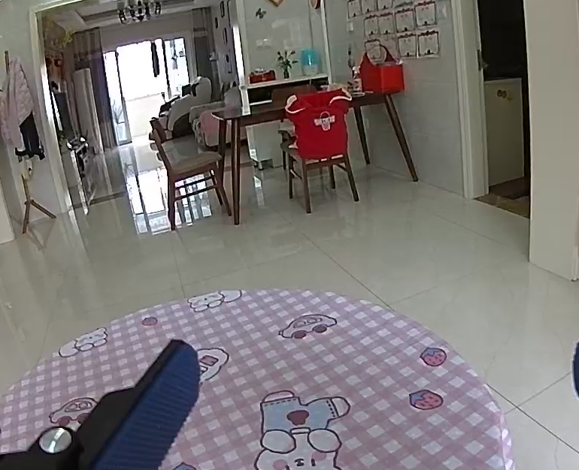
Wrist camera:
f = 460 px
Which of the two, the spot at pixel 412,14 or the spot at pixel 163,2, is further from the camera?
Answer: spot at pixel 163,2
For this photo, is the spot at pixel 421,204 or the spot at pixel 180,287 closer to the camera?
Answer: spot at pixel 180,287
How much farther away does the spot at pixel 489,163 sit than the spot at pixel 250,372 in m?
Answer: 2.25
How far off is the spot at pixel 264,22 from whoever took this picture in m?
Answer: 4.15
